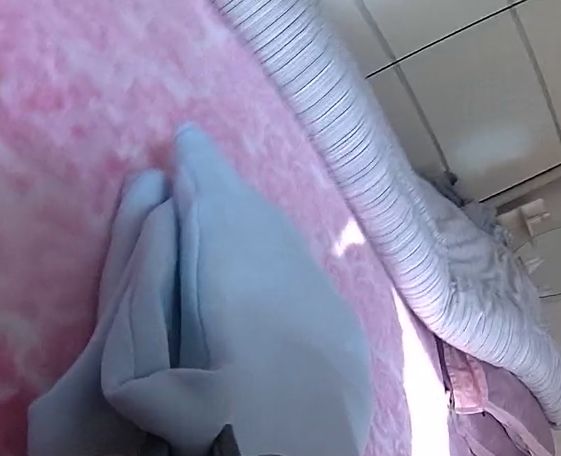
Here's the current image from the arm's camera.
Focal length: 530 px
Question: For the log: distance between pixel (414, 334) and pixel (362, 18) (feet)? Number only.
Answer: 4.7

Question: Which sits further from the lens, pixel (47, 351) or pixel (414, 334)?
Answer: pixel (414, 334)

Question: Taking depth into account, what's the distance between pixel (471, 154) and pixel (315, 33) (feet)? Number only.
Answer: 5.4

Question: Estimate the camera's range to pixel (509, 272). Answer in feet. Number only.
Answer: 4.5

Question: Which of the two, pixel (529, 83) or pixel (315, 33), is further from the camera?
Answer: pixel (529, 83)

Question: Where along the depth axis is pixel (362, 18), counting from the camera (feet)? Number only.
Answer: 6.5

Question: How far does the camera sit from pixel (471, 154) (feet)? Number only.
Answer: 7.4

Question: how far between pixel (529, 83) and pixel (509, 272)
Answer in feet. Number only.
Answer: 3.7

